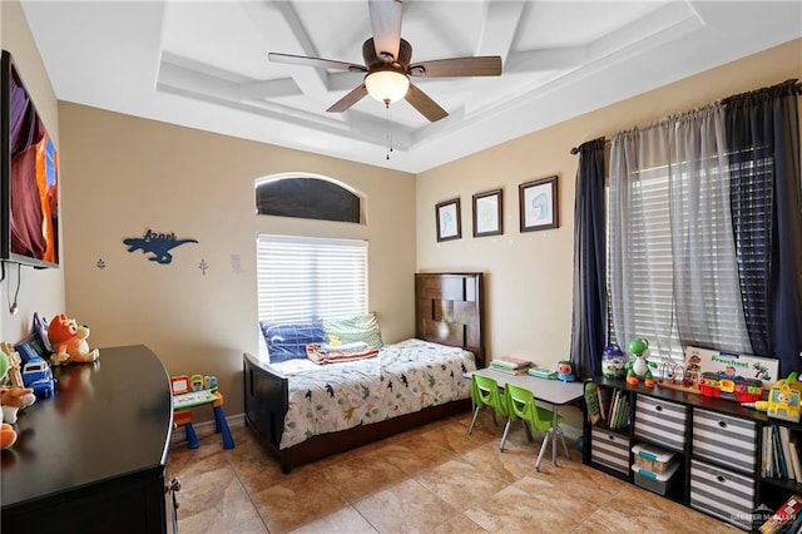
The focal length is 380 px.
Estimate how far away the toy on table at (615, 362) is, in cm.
263.3
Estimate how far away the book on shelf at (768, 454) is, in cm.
191.7
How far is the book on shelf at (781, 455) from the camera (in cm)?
189.6
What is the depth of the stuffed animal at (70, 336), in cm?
177.8
